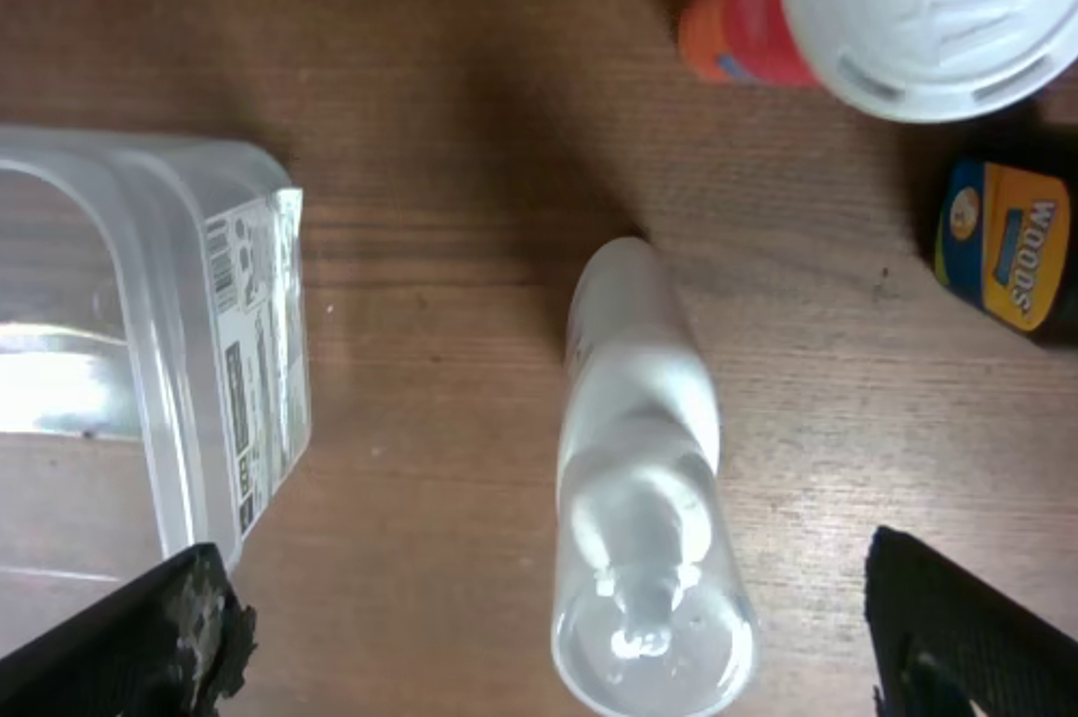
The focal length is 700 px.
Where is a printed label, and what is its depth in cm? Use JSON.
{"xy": [1007, 210], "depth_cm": 16.8}
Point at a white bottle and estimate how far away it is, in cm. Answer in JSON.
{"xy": [651, 607], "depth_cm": 10.4}
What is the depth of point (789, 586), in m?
0.260
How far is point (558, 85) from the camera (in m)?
0.209
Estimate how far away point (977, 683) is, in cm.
7.2
